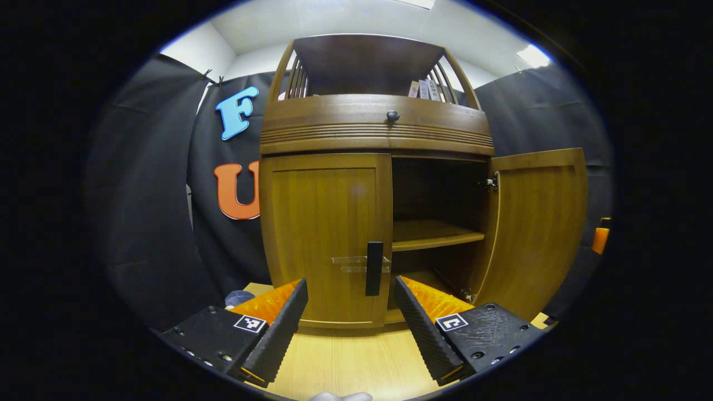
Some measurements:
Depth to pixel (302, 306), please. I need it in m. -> 0.112 metres
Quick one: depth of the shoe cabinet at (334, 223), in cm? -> 24.2 centimetres
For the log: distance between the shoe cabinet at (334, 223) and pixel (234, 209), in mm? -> 472 millimetres
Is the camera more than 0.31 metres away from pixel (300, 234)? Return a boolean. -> False
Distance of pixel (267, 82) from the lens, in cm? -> 49.6 centimetres
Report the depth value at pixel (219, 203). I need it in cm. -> 49.7 centimetres
